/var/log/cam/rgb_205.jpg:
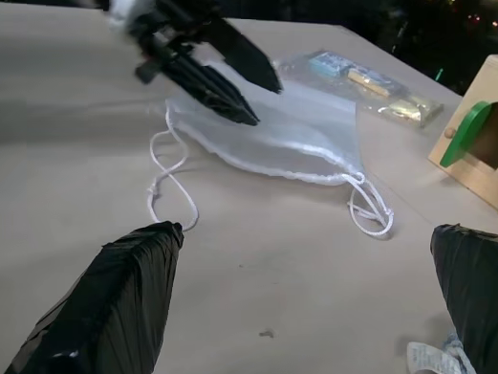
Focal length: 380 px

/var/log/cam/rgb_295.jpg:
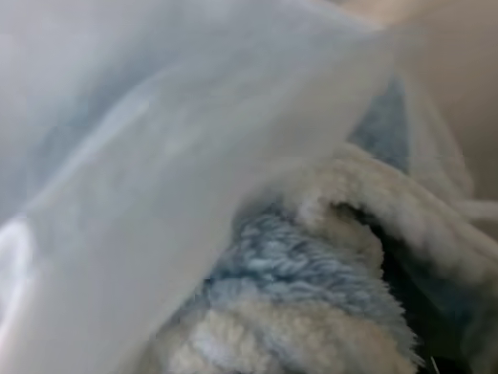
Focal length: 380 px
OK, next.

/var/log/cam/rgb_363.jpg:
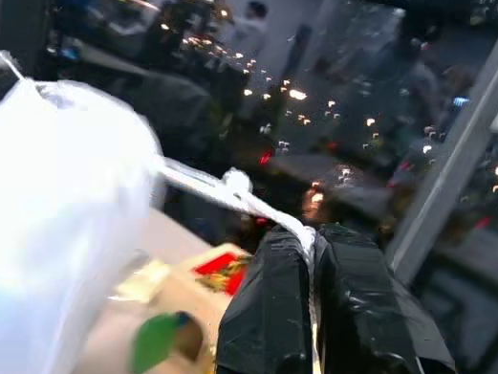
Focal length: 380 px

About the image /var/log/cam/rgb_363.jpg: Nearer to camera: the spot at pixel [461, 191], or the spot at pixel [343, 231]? spot at pixel [343, 231]
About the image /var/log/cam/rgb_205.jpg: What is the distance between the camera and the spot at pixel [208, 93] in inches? 11.7
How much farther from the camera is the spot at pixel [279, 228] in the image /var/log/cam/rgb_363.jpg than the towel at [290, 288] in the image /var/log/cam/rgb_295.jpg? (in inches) 1.5
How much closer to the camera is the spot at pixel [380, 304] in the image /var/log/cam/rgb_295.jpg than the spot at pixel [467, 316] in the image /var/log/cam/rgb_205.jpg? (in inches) 0.9
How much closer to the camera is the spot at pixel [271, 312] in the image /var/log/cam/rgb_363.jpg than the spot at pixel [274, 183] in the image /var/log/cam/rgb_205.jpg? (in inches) 10.9
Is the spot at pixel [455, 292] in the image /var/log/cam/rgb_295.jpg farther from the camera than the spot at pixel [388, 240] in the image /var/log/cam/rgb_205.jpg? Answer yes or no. No.
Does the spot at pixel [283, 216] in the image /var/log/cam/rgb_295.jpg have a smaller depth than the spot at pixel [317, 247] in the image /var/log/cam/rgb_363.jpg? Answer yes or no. Yes.
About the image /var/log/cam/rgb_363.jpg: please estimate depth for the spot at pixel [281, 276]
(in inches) 2.7
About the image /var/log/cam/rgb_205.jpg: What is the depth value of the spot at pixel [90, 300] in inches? 2.5
